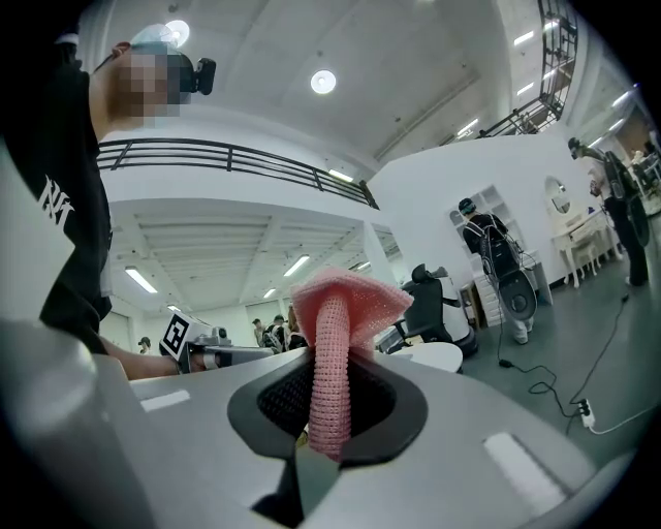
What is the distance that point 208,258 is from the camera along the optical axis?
2645 millimetres

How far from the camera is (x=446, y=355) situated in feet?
2.169

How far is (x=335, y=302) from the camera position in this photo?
9.4 cm

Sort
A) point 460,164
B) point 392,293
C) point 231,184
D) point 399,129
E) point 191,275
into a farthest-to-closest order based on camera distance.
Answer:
1. point 399,129
2. point 191,275
3. point 460,164
4. point 231,184
5. point 392,293

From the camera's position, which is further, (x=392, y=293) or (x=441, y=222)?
(x=441, y=222)

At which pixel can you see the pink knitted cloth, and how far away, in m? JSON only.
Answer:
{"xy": [338, 309], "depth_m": 0.092}

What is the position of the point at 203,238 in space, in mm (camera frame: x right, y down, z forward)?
(-2023, -490, 2085)

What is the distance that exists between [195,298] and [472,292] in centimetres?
704.9

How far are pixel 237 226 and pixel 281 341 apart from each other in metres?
2.104

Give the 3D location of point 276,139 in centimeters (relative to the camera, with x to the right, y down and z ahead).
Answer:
(-120.7, -291.6, 283.3)

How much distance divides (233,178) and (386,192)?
10.428 ft

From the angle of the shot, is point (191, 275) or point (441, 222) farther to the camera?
point (191, 275)

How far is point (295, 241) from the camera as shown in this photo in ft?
10.920

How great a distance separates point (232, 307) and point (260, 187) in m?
5.912

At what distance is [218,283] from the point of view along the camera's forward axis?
12.765 feet

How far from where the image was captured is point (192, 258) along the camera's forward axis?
2.412 metres

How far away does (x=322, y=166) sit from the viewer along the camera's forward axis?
3465 mm

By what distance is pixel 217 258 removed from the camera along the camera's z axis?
2.798 m
